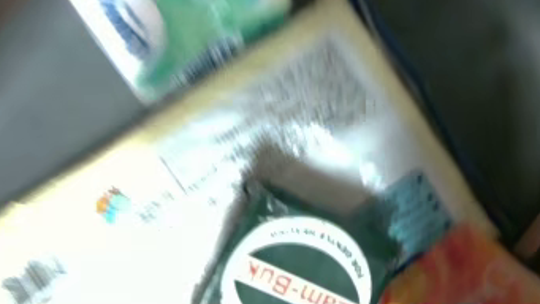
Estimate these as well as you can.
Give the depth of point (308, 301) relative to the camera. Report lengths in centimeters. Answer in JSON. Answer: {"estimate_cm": 19}
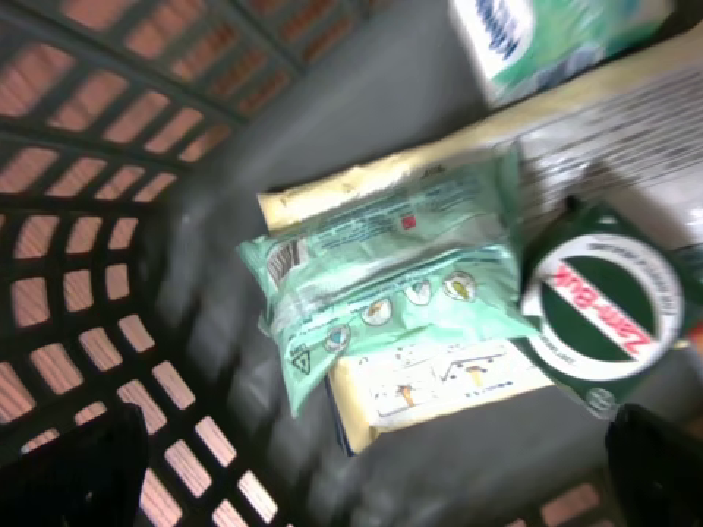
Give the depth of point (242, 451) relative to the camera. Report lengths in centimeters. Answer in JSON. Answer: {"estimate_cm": 25}
